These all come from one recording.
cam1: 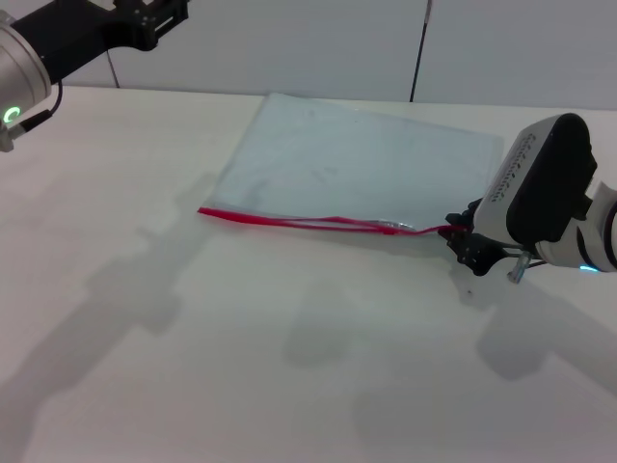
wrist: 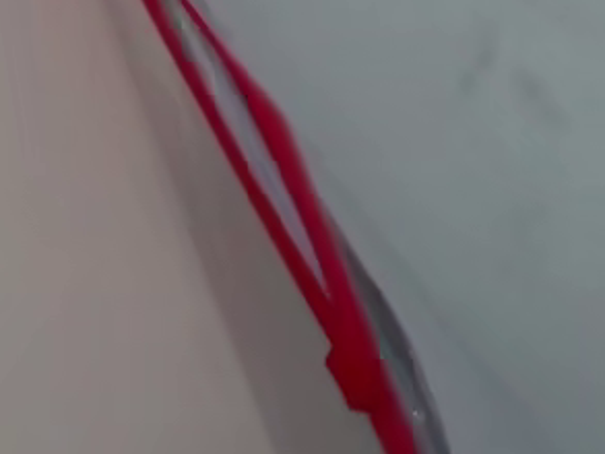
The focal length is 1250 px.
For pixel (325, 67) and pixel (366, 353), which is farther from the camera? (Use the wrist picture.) pixel (325, 67)
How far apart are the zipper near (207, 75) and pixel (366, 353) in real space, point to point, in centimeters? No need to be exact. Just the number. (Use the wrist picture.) 7
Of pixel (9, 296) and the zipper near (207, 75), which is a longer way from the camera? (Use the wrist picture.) zipper near (207, 75)
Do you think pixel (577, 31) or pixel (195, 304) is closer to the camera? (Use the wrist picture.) pixel (195, 304)
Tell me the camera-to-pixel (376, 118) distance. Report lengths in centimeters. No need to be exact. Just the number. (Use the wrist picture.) 28
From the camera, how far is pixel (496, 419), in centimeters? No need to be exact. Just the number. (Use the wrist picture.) 25
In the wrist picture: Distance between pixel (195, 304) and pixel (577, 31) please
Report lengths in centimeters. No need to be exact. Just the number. 15
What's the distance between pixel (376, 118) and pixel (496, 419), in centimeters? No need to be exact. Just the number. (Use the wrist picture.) 7
